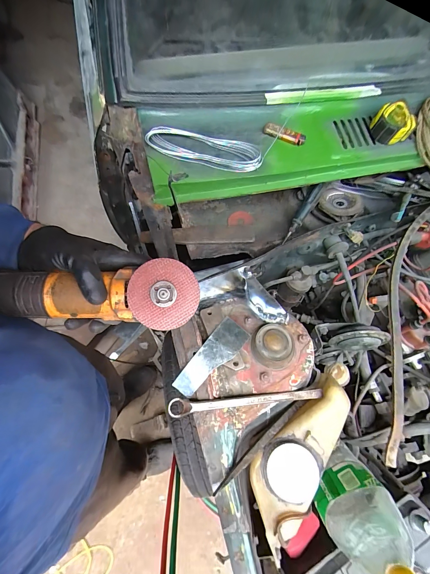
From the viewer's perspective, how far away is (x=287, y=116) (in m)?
0.52

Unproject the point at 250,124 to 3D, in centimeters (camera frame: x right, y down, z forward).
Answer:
(6.8, -30.7, 51.8)

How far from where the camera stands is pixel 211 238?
23.43 inches

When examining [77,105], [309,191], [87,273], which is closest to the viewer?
[87,273]

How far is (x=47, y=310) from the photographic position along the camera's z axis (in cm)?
32.2

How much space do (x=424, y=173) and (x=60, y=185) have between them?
1911 millimetres

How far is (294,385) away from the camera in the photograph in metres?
0.44

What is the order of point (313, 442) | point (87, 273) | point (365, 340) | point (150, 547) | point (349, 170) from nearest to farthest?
point (87, 273), point (313, 442), point (365, 340), point (349, 170), point (150, 547)

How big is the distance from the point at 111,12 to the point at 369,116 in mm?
517

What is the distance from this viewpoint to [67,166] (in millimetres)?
1754

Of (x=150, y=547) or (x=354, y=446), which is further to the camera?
(x=150, y=547)

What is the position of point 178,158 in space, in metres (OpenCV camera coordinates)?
(-0.067, -0.237, 0.504)

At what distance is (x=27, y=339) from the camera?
0.30 meters

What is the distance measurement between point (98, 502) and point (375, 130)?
0.86 metres

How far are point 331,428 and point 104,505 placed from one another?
44.3 cm

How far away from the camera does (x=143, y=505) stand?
1.16 m

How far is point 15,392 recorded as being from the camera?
253 mm

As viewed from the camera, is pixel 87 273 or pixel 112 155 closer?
pixel 87 273

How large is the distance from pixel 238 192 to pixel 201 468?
69.7 cm

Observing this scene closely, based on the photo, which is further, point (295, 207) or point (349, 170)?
point (295, 207)

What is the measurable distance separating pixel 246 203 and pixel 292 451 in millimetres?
509

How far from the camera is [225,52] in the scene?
593mm

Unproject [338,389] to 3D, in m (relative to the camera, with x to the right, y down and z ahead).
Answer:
(0.194, 0.162, 0.432)
